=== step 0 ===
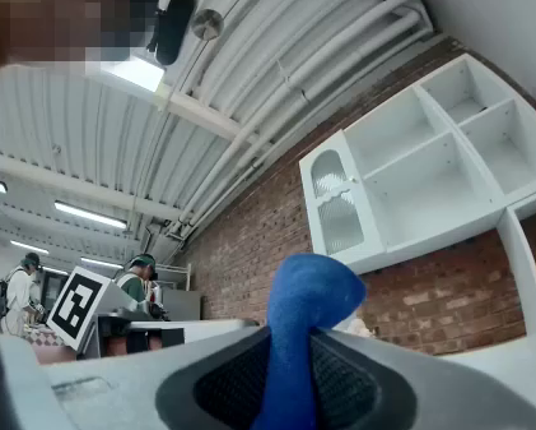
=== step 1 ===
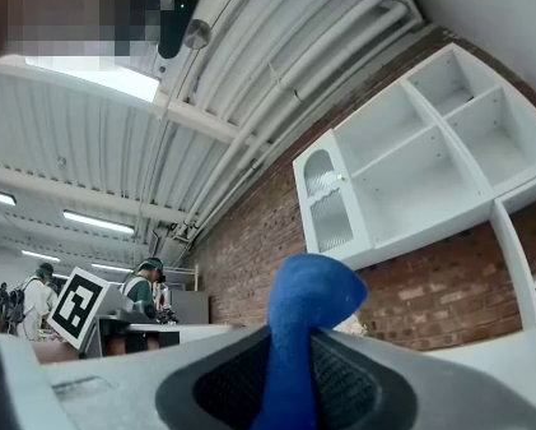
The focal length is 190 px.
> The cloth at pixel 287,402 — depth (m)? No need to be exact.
0.08
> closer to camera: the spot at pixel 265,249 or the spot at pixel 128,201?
spot at pixel 265,249
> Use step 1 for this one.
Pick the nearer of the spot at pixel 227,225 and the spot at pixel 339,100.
spot at pixel 339,100
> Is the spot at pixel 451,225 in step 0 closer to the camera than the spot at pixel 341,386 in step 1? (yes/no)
no
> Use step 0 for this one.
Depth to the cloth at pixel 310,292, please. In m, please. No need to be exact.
0.11
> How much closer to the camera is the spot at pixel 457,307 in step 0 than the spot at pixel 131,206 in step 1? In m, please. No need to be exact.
2.30
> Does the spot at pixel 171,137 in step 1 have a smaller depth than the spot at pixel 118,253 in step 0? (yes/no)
yes
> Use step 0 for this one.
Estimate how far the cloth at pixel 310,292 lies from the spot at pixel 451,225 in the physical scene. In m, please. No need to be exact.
0.61
